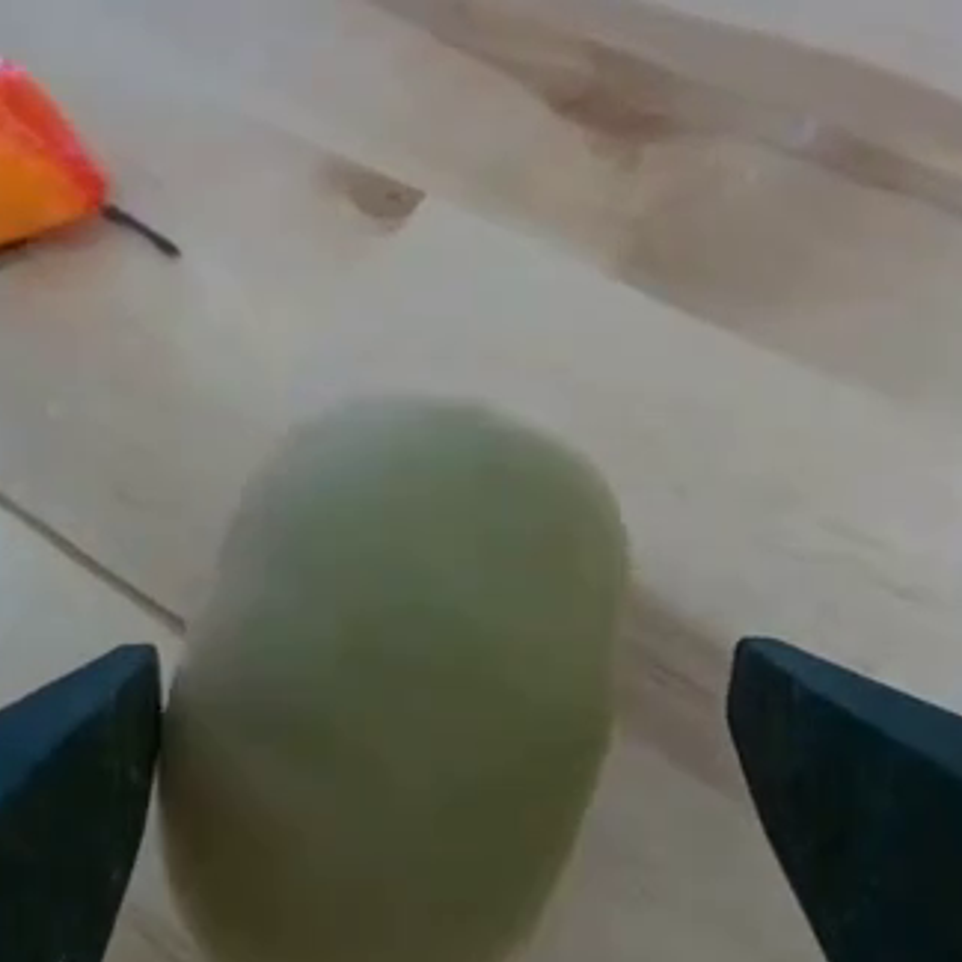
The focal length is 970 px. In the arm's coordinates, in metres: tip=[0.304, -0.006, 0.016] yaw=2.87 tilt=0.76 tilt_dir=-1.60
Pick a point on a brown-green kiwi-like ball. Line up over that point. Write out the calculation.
Brown-green kiwi-like ball: pixel (399, 598)
Where the gripper would land: (468, 696)
Gap right in the picture: about -0.005 m
Gap up in the picture: about 0.006 m
Picture right, in the arm's axes = (cos(yaw), sin(yaw)) = (cos(2.87), sin(2.87)) = (-0.963, 0.268)
Picture up, in the arm's axes = (-sin(yaw), cos(yaw)) = (-0.268, -0.963)
Move = gap right * picture right + gap up * picture up = -0.005 * (-0.963, 0.268) + 0.006 * (-0.268, -0.963) = (0.003, -0.007) m
New position = tip + move = (0.304, -0.006) + (0.003, -0.007) = (0.307, -0.013) m
Length of the move = sqrt(0.003^2 + (-0.007)^2) = 0.008 m
Lined up already (within 0.02 m)? 0.008 < 0.02, so yes
